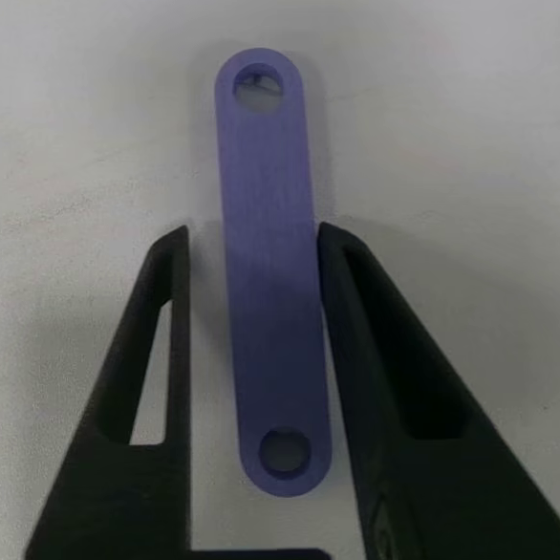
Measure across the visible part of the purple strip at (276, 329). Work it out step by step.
Real size ~ 8.8 cm
Endpoints: (258, 47), (288, 497)
Size in the image = sqrt((288 - 258)**2 + (497 - 47)**2) = 451 px
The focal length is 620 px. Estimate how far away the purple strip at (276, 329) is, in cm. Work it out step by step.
Depth = focal length * real size / size in the image = 620 * 8.8 / 451 = 12.1 cm
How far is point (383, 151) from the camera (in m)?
0.128
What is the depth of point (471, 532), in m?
0.066
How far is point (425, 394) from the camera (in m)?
0.087
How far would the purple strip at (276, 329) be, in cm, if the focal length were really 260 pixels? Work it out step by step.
Depth = focal length * real size / size in the image = 260 * 8.8 / 451 = 5.1 cm
